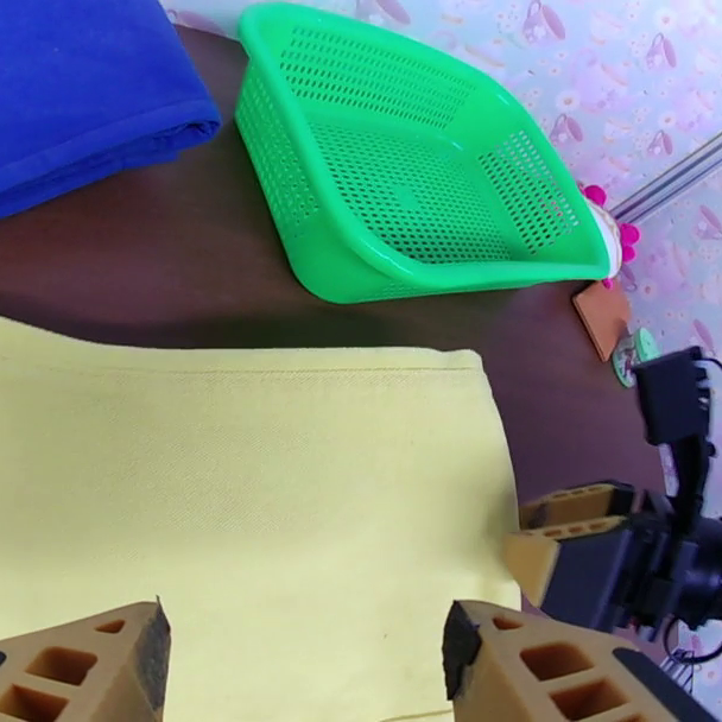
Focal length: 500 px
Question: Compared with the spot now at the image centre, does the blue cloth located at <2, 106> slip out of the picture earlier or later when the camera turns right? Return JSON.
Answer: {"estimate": "earlier"}

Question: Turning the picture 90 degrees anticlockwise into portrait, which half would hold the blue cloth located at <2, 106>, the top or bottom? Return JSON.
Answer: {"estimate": "bottom"}

